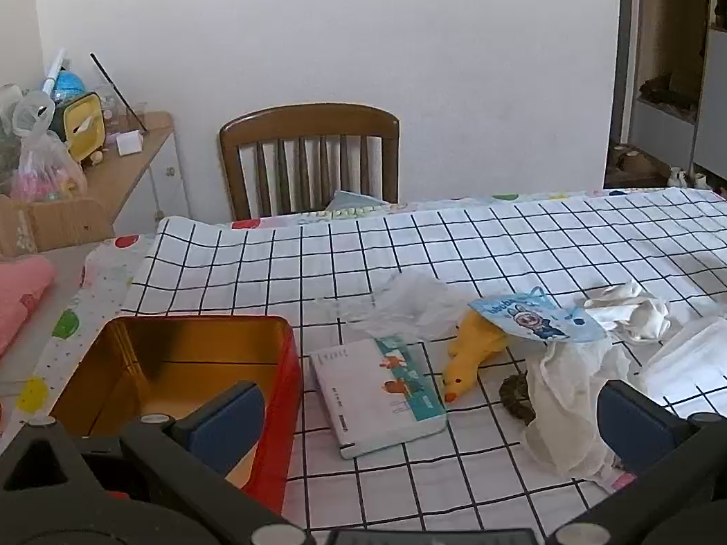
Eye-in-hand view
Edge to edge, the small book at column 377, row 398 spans 0.085 metres.
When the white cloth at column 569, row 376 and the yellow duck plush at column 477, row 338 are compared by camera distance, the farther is the yellow duck plush.
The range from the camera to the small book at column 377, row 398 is 0.393 metres.
